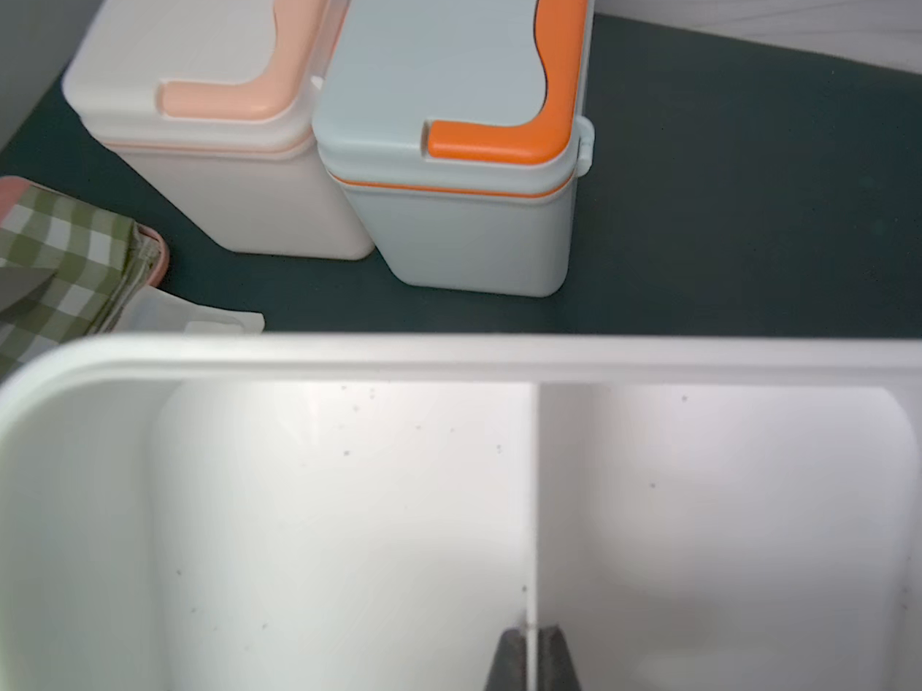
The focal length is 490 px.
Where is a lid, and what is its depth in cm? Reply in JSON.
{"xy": [189, 74], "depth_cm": 29.7}
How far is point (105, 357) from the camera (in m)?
0.073
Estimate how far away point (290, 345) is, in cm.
7.6
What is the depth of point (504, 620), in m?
0.107
